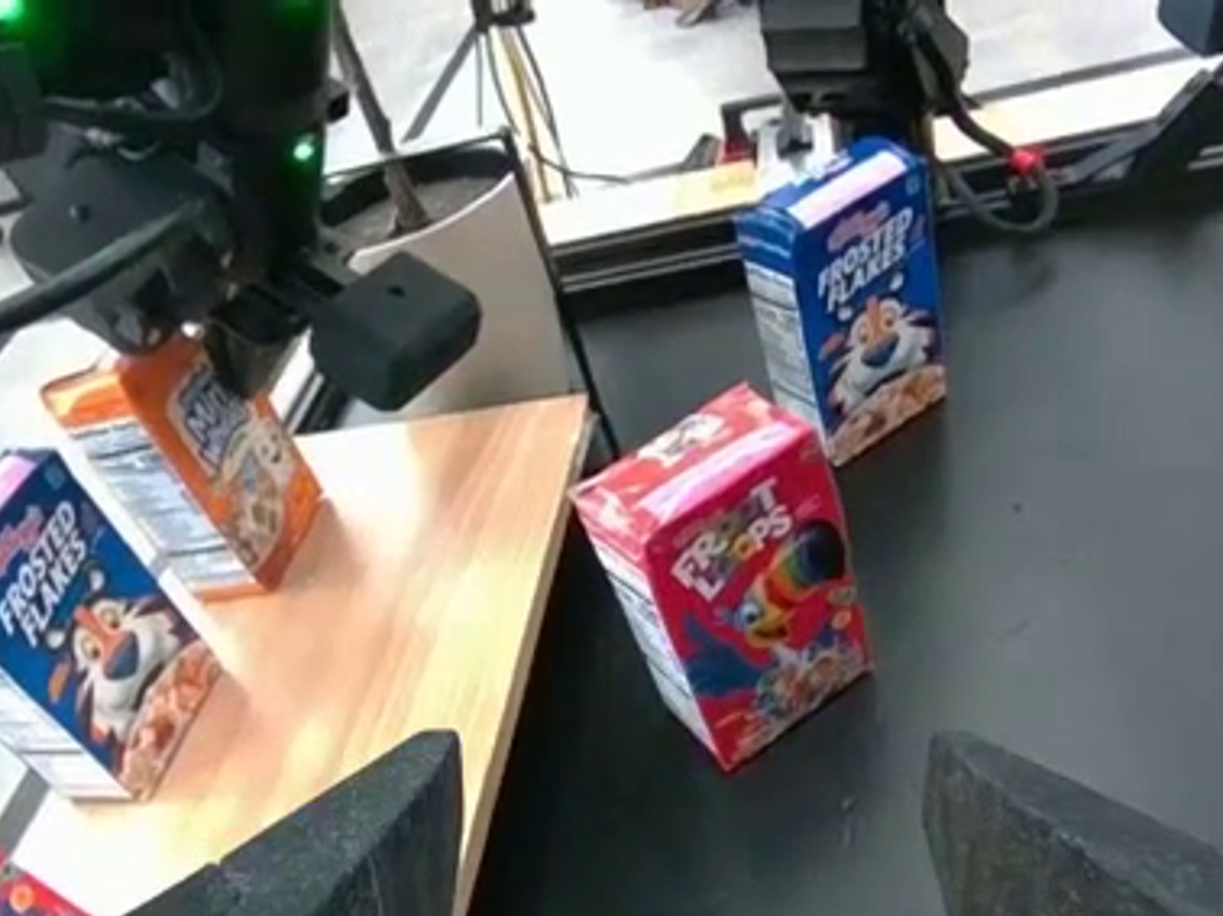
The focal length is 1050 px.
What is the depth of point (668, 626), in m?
0.341
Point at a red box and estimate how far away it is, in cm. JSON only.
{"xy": [710, 516], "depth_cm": 32.6}
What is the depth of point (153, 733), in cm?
41.2
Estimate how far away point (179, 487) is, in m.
0.433
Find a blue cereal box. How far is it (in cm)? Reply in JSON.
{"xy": [833, 237], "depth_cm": 42.7}
